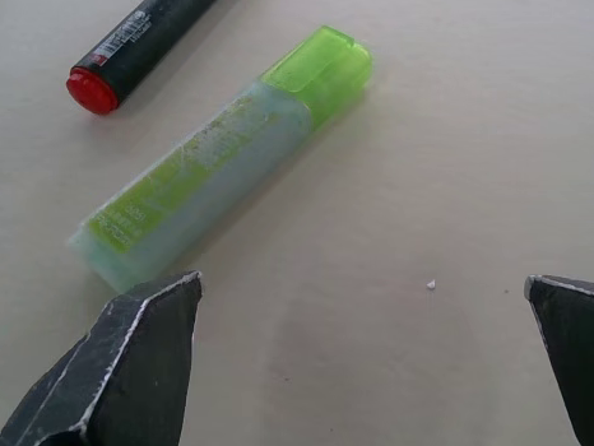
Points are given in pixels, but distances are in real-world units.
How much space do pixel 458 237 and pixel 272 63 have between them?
94mm

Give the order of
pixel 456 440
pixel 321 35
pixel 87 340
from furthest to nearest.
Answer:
pixel 321 35, pixel 456 440, pixel 87 340

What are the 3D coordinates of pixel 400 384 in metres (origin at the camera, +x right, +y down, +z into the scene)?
(0.025, 0.038, 0.118)

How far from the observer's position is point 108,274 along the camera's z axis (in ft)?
0.45

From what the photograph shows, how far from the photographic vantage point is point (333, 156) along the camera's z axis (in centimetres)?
16.0

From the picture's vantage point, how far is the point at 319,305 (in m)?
0.13

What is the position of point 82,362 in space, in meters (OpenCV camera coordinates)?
(-0.027, 0.018, 0.065)

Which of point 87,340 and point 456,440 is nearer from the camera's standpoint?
point 87,340

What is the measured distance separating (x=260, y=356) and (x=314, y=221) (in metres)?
0.04

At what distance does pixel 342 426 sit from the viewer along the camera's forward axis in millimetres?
115

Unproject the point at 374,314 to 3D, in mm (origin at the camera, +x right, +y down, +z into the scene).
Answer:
(20, 24, 129)

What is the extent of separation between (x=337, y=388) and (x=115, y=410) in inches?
2.66

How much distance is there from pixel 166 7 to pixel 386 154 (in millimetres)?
101

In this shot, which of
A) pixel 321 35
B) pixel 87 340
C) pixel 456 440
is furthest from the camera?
pixel 321 35

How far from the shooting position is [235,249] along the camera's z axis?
146 mm

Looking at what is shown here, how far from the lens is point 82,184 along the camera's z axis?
6.43 inches

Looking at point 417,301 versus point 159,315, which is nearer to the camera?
point 159,315

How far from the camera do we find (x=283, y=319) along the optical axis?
0.13 metres

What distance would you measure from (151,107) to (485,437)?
0.14m

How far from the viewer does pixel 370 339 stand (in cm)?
12.5

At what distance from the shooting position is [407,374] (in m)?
0.12

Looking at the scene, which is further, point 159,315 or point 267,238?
point 267,238

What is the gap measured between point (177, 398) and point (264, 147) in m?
0.09
